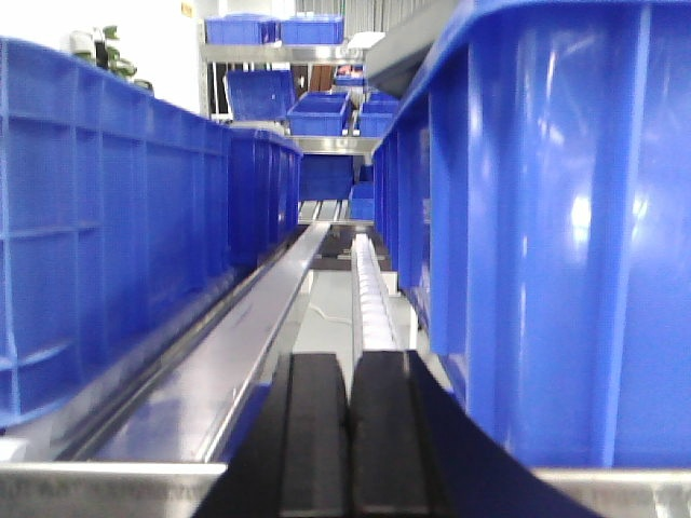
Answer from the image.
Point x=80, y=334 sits 28.1 cm from the camera.
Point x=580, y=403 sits 18.9 cm from the camera.
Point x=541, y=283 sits 18.0 cm from the camera.
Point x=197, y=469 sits 21.3 cm from the camera.
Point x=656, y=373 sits 18.5 cm from the camera.
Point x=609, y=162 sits 16.8 cm from the camera.
